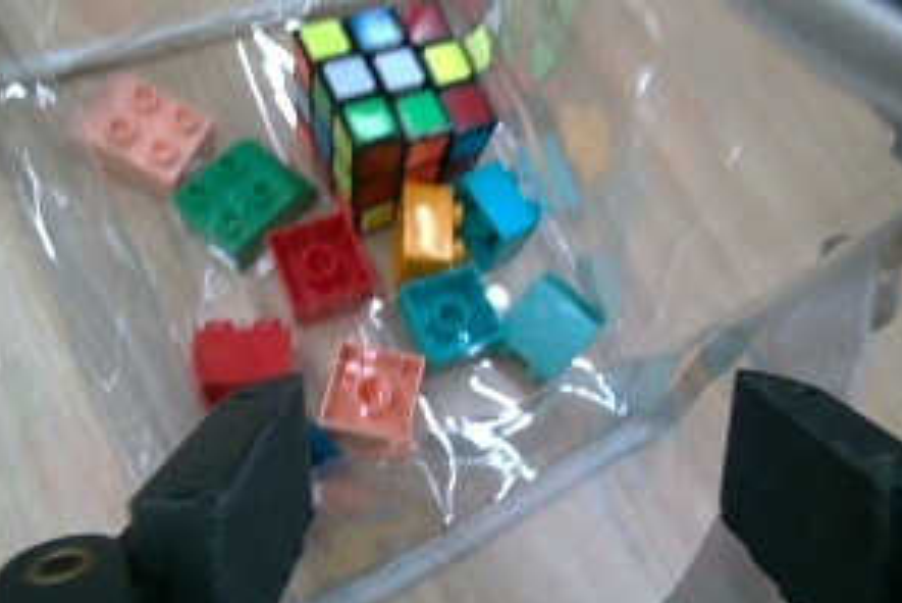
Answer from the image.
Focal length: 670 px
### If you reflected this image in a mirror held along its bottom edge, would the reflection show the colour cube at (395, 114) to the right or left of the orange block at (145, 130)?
Right.

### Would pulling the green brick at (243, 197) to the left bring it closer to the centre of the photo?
No.

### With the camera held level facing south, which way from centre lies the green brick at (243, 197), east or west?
East.

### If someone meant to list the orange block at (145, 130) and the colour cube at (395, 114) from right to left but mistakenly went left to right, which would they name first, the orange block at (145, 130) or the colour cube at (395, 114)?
The orange block.

